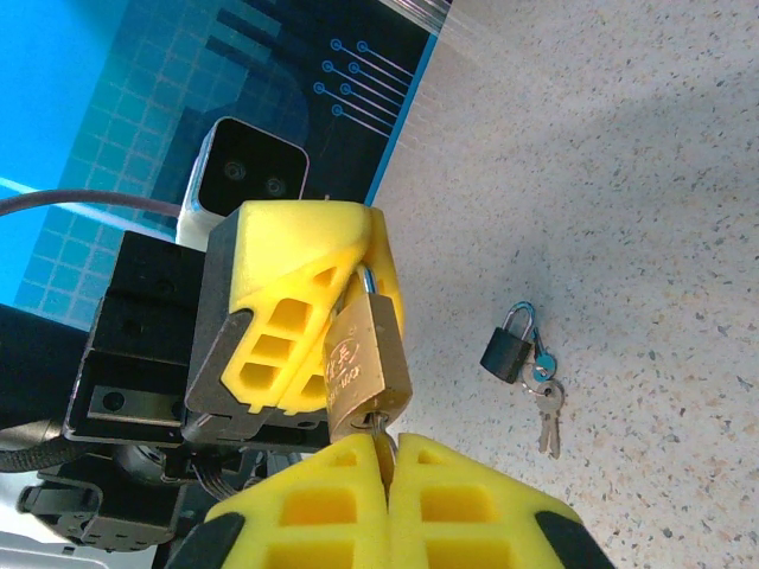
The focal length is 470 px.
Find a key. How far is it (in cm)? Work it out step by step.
Pixel: (552, 400)
Opposite edges: (550, 381), (550, 455)
Size in pixels = 455 − 381 = 74 px
True size ≈ 4.0 cm
Depth = focal length × true size ÷ size in pixels = 470 × 4.0 ÷ 74 = 25.4 cm
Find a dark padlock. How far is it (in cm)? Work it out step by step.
Pixel: (506, 350)
Opposite edges: (495, 375), (530, 304)
Size in pixels = √((530 − 495)² + (375 − 304)²) = 79 px
True size ≈ 5.2 cm
Depth = focal length × true size ÷ size in pixels = 470 × 5.2 ÷ 79 = 30.9 cm
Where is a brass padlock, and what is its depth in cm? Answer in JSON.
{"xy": [368, 378], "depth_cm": 9.1}
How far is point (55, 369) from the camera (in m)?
0.184
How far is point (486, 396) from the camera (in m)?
0.310
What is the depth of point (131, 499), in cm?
22.6
